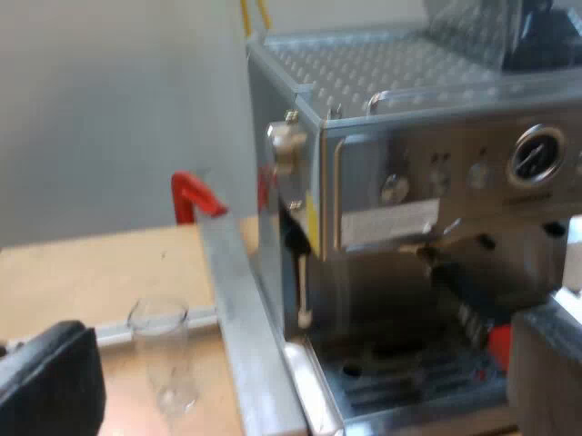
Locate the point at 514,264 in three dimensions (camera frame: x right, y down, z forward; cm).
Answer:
(22.5, 3.5, 58.0)

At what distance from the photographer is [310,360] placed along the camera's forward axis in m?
0.524

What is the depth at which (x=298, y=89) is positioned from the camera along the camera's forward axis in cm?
38.5

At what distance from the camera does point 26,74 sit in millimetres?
921

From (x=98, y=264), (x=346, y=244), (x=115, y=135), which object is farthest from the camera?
(x=115, y=135)

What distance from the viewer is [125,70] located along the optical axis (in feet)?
3.141

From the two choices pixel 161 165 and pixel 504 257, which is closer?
pixel 504 257

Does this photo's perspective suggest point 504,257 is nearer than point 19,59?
Yes

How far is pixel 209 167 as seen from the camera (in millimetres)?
1007

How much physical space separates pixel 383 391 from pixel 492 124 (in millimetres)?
254

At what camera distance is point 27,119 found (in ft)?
3.129

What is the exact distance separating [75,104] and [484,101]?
2.627 feet

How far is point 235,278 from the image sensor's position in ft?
2.119

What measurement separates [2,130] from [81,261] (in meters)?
0.347

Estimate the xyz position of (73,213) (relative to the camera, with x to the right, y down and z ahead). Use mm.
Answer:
(-423, -35, 1043)

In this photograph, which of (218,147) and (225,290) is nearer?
(225,290)

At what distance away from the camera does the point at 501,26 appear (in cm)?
43.0

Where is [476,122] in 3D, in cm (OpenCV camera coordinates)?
(11.2, -6.9, 34.9)

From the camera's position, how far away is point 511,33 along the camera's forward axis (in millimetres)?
421

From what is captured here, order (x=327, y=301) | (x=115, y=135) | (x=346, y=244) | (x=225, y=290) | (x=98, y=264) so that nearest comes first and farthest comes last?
(x=346, y=244) < (x=327, y=301) < (x=225, y=290) < (x=98, y=264) < (x=115, y=135)

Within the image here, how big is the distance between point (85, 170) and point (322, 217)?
77.7 centimetres

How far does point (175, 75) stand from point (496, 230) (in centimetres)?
73.7

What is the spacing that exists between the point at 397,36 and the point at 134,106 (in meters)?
0.596
